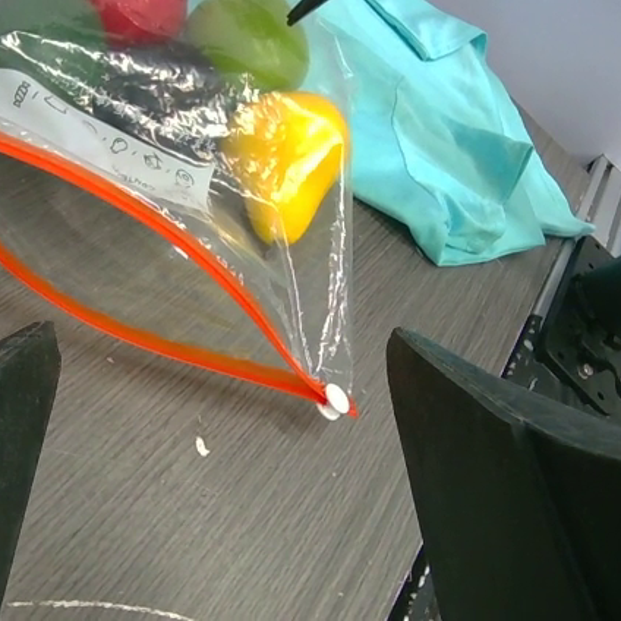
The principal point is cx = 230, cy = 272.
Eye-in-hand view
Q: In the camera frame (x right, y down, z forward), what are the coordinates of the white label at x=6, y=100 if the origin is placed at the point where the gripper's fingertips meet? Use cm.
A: (-9.2, -8.9, 9.1)
